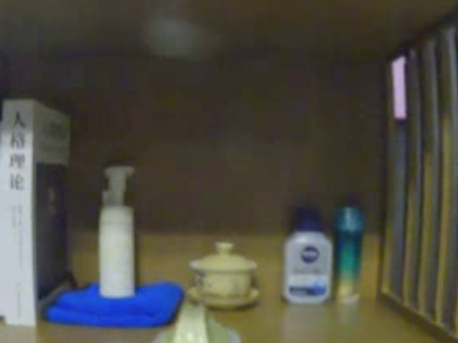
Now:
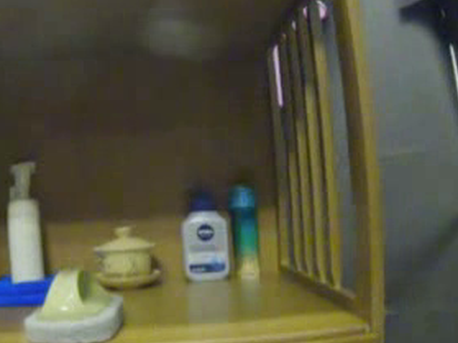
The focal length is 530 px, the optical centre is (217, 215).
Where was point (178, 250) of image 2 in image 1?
[278, 270]
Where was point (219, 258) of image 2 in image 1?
[320, 281]
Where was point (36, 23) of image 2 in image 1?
[151, 19]
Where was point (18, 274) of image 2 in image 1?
[108, 288]
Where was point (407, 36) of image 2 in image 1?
out of view
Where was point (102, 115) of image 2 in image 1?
[209, 120]
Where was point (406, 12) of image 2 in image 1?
out of view
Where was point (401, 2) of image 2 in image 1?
out of view
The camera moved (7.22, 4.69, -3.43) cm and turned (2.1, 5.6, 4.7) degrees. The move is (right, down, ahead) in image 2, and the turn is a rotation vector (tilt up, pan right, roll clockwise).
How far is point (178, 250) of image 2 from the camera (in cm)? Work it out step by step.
Same point in image 1: (278, 270)
Lens distortion: too large to triangulate
Depth by eye ≈ 73.5 cm
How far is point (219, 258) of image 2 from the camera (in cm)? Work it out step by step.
Same point in image 1: (320, 281)
Lens distortion: too large to triangulate
Depth by eye ≈ 70.8 cm
